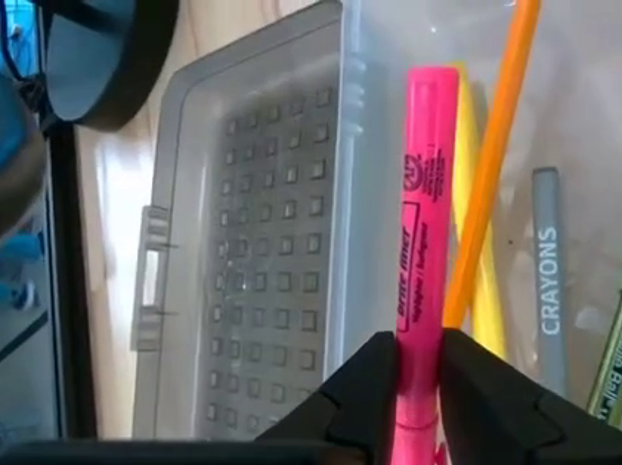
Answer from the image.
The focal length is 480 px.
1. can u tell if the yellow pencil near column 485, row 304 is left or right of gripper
right
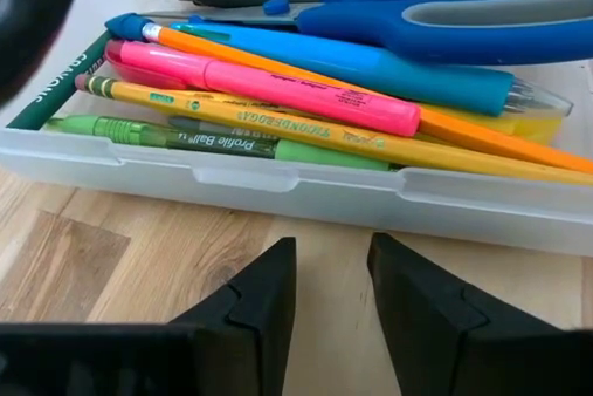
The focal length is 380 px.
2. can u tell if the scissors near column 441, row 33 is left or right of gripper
right
